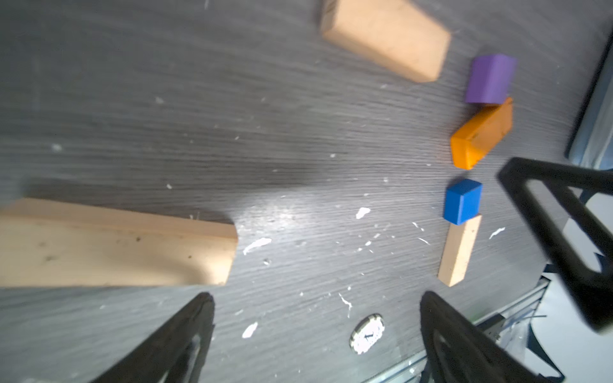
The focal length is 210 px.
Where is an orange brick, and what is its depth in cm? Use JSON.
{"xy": [475, 138], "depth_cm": 16.4}
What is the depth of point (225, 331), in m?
0.132
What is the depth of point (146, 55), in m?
0.079
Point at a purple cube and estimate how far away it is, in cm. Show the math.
Location: (495, 67)
Edges: (470, 75), (509, 83)
Apparent span = √((509 − 470)² + (83 − 75)²) = 40 px
Real span ≈ 2.9 cm
Depth = focal length × real span / apparent span = 210 × 2.9 / 40 = 15.2 cm
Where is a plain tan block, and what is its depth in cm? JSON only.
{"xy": [64, 244], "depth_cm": 7.5}
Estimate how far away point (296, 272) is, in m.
0.143
